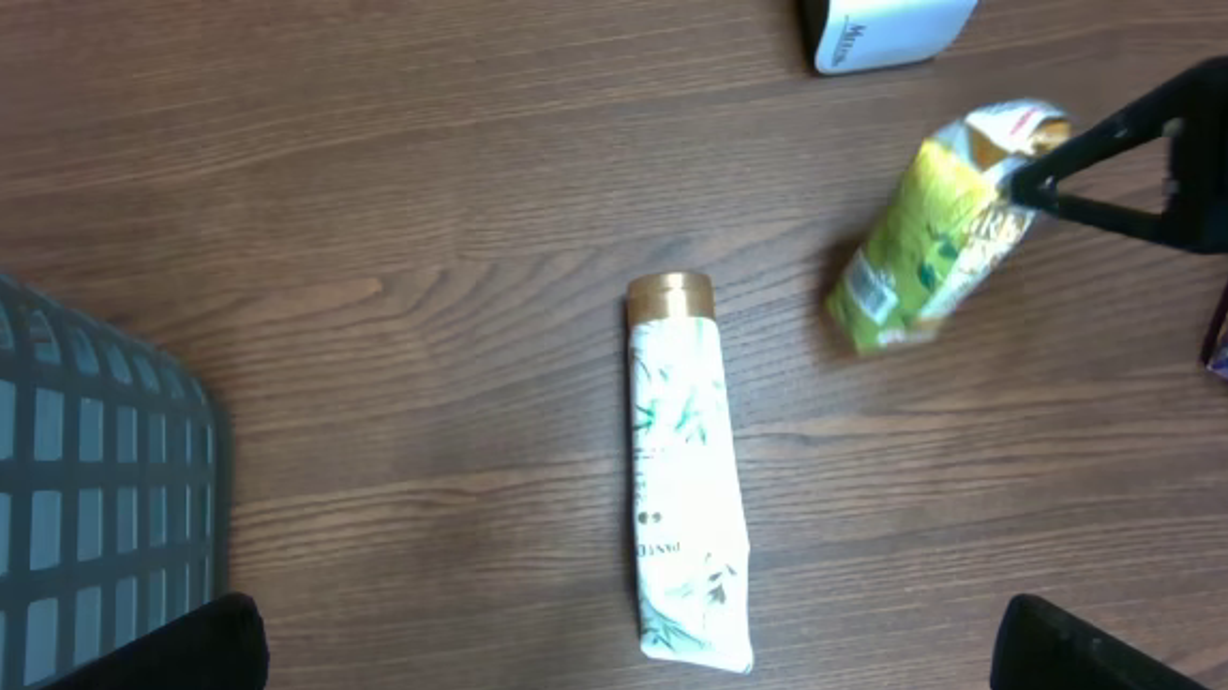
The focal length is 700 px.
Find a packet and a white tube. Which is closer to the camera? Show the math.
Packet: at (931, 253), depth ≈ 31.7 cm
White tube: at (682, 472), depth ≈ 35.7 cm
Comparison: 31.7 < 35.7
Closer: packet
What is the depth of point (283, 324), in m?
0.406
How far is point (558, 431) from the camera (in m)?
0.401
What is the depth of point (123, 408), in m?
0.278
